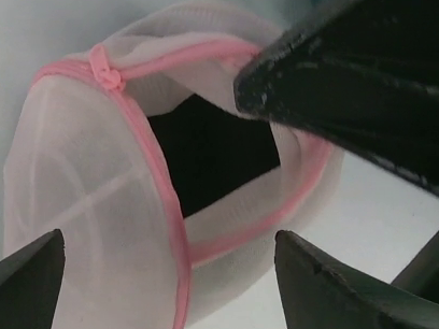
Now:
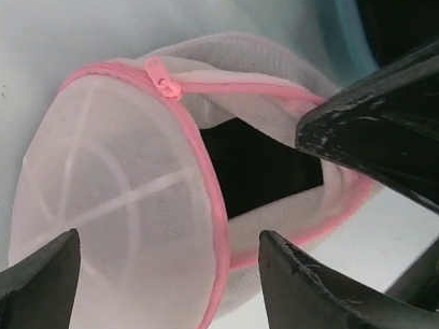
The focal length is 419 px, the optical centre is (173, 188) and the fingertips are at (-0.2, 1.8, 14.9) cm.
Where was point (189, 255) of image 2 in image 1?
[149, 258]
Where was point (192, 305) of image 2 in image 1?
[160, 311]
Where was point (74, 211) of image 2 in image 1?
[41, 220]
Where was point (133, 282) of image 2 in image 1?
[102, 290]
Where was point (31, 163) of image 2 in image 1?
[8, 171]
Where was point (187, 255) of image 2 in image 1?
[147, 258]
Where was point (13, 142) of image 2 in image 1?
[1, 145]
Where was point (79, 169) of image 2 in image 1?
[41, 177]
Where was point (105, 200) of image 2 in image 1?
[66, 207]
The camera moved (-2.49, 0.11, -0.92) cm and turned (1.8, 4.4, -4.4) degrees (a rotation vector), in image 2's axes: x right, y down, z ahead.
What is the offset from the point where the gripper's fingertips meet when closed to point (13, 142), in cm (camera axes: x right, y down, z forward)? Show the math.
Same point in image 1: (1, 145)
Lens distortion: small
Corrected for the turn = (1, 145) rotated by (-1.8, -4.4, 4.4) degrees = (-34, 142)
Disparity in x = -34 - 13 = -47 px
Pixels from centre = -34 - 173 = -207 px
Depth = (focal length · move right - pixels from centre · move ahead) / disparity = (419 · (-2.49) - (-207) · (-0.92)) / (-47) = (-1043.31 - 190.44) / (-47) = -1233.75 / (-47) = 26.2 cm
Right of the camera = (x - centre x) · depth / focal length = (13 - 173) · 26.2 / 419 = -10.0 cm
Down from the camera = (y - centre y) · depth / focal length = (142 - 188) · 26.2 / 419 = -2.9 cm
Offset = (right, down, depth) - fingertips = (-10.0, -2.9, 26.2) - (-0.2, 1.8, 14.9) = (-9.8, -4.7, 11.3) cm
If I closed now, would that point be between the fingertips? no
